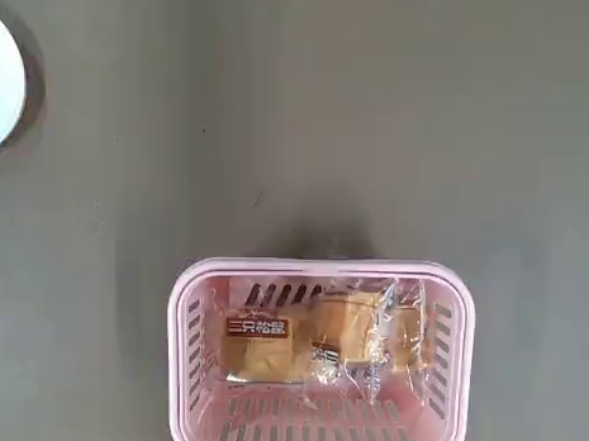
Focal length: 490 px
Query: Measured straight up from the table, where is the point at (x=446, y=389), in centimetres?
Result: around 12.6 cm
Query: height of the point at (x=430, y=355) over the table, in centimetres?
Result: around 9.8 cm
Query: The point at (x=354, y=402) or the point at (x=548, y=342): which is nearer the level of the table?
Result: the point at (x=548, y=342)
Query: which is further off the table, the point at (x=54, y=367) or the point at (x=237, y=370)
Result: the point at (x=237, y=370)
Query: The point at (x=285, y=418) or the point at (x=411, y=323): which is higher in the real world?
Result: the point at (x=411, y=323)
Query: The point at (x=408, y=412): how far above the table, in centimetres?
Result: around 7.2 cm
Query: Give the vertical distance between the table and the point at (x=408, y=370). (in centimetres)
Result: around 9.2 cm
